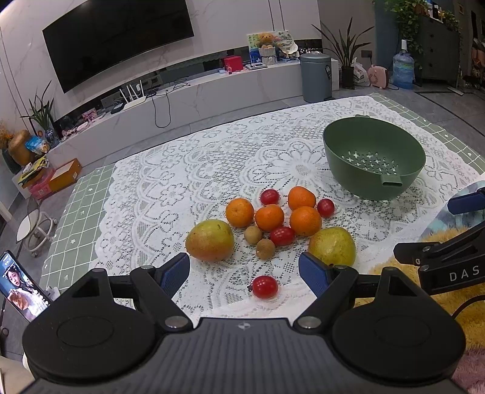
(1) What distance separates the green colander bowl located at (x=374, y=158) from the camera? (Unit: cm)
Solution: 42.8
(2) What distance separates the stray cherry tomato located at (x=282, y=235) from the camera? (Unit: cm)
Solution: 31.6
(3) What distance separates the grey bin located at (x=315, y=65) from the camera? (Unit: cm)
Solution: 143.6
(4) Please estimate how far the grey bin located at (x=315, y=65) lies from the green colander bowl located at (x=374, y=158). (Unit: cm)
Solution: 141.3
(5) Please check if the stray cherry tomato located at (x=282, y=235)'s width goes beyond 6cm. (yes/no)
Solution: No.
